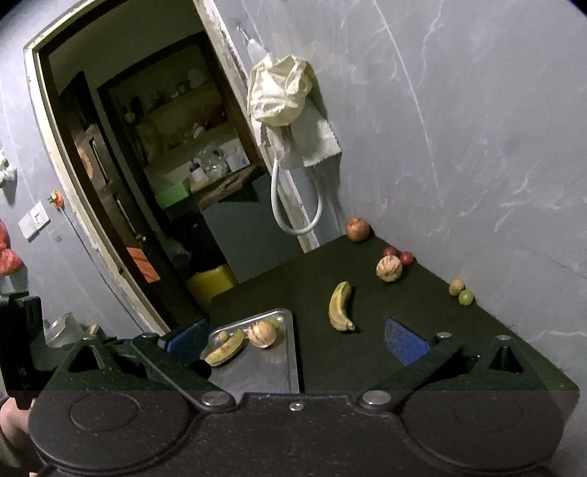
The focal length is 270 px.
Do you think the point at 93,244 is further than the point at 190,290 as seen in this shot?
No

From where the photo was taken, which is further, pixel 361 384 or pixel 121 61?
pixel 121 61

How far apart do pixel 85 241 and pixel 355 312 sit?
99.4cm

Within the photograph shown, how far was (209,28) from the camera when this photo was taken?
2.337ft

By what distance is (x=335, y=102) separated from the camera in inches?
22.05

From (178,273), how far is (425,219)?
1727mm

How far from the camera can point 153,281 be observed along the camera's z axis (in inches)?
67.97

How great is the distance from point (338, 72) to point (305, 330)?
52.9 cm

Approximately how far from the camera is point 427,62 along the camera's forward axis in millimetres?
260

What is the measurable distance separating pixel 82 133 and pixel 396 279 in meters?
1.920

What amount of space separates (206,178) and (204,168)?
0.089m

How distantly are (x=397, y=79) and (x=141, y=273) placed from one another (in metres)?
1.175

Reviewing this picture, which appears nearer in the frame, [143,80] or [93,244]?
[93,244]

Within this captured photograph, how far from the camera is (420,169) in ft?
1.336

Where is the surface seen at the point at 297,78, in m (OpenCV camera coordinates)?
(0.002, -0.414, 0.562)

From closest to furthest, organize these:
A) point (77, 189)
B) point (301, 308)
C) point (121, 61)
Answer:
1. point (301, 308)
2. point (77, 189)
3. point (121, 61)

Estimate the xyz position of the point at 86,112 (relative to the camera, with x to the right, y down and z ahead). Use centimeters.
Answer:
(-133.0, -88.8, 118.3)

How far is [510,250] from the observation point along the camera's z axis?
284mm

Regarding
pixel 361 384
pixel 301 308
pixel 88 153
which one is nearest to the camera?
pixel 361 384

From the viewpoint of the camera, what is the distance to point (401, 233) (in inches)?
22.96

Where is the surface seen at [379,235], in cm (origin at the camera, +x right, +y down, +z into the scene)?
(22.1, -4.5, 71.2)

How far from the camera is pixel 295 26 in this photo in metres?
0.495

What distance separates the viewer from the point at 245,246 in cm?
143.1
